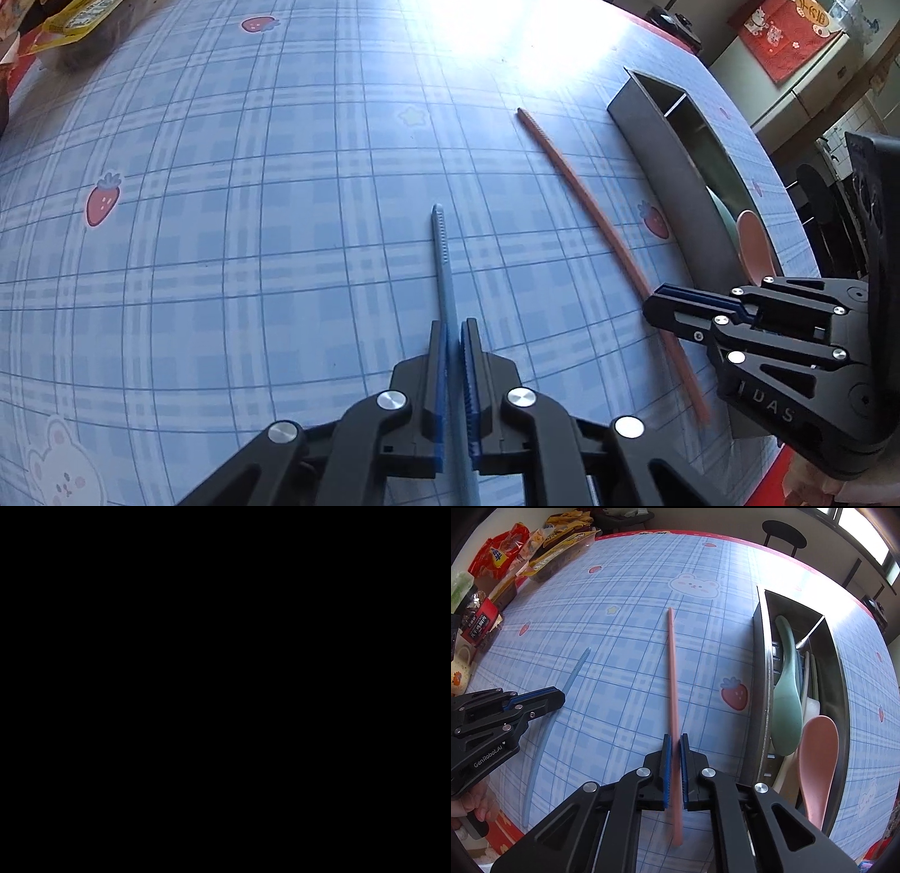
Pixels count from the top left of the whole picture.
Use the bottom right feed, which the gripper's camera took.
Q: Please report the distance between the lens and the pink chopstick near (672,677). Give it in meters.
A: around 0.147 meters
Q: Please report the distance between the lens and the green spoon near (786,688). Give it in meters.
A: around 0.114 meters
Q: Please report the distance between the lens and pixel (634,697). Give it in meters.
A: around 0.143 meters
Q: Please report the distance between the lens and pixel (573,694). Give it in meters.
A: around 0.146 meters
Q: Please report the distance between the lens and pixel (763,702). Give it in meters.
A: around 0.103 meters
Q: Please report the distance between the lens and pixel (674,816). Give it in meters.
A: around 0.109 meters
